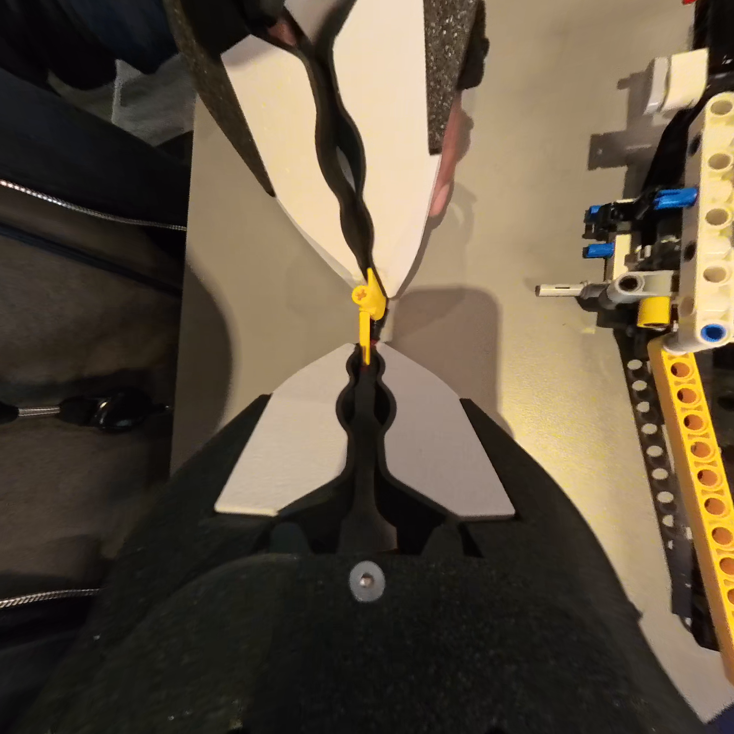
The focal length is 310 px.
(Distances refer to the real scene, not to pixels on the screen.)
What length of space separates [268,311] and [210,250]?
62 mm

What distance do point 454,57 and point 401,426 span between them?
10.1 centimetres

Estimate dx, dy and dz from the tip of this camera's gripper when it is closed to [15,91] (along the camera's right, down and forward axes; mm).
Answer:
(-192, -142, 24)

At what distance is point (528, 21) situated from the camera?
144 millimetres

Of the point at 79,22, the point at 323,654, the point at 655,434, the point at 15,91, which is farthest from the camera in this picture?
the point at 79,22

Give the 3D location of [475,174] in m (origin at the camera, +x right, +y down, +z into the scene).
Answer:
(0.051, -0.091, 0.146)

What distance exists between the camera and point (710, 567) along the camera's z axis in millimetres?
90

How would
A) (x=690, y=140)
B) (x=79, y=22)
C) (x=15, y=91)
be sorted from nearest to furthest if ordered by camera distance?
1. (x=690, y=140)
2. (x=15, y=91)
3. (x=79, y=22)

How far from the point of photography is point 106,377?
0.653 ft

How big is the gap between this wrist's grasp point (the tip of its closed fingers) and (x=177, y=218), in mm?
225

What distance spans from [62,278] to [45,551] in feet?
0.49

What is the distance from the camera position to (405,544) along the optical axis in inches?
5.45

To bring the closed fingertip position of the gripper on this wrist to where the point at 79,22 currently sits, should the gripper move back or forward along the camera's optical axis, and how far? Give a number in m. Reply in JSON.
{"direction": "forward", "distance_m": 0.050}

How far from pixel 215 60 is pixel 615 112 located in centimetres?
15.6

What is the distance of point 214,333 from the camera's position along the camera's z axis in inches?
7.35

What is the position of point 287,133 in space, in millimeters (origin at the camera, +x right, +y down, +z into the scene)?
(-27, -79, 104)

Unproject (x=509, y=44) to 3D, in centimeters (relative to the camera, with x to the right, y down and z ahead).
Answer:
(6.8, -15.3, 14.6)

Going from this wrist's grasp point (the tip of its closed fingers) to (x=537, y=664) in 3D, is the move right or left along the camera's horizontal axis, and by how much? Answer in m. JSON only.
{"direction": "right", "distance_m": 0.024}

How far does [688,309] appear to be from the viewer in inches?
3.41

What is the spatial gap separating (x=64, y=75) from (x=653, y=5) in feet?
1.17

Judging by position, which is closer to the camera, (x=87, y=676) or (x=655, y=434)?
(x=87, y=676)

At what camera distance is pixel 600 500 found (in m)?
0.12

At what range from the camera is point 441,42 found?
3.21 inches

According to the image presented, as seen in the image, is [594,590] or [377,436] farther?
[377,436]

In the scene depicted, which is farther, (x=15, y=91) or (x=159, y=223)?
(x=159, y=223)

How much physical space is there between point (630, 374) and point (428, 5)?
0.13m

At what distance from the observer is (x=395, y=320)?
151 mm
